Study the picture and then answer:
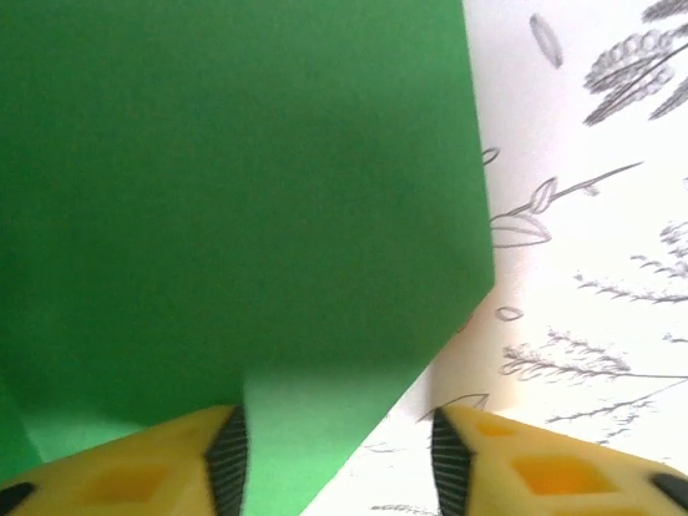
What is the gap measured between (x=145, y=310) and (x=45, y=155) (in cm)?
3.2

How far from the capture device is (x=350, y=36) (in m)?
0.073

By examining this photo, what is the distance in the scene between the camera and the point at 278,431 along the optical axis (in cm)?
10.0

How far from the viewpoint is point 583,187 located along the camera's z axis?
8.3 cm

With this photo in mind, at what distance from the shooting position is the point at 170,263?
0.086 m

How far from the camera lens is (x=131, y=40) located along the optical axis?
2.86 inches

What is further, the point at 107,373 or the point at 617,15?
the point at 107,373

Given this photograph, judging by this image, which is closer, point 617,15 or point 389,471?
point 617,15

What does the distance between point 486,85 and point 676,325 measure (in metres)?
0.059

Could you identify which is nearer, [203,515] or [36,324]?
[203,515]

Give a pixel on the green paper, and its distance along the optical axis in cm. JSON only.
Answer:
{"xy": [203, 176], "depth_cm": 8.0}

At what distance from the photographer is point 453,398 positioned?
9.9 cm

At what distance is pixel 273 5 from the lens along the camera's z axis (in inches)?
2.79

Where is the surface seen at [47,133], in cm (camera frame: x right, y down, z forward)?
(-4.9, -2.0, 7.8)

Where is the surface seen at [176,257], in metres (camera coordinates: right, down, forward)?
(-0.030, 0.000, 0.086)

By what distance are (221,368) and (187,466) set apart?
1.09 inches

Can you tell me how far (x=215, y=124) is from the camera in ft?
0.254
